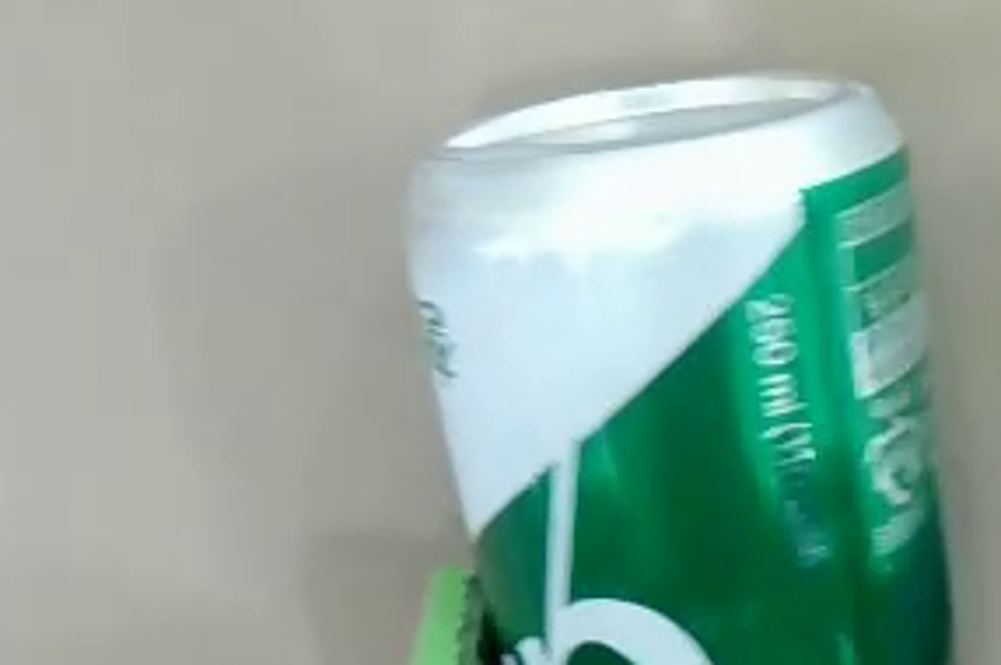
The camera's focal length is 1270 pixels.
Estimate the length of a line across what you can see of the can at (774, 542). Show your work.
True size ≈ 4.5 cm
Endpoints: (485, 581), (940, 520)
Size in the image = √((940 − 485)² + (581 − 520)²) = 459 px
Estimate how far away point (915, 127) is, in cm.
15.0
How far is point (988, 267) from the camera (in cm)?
15.5
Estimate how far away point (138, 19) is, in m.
0.147
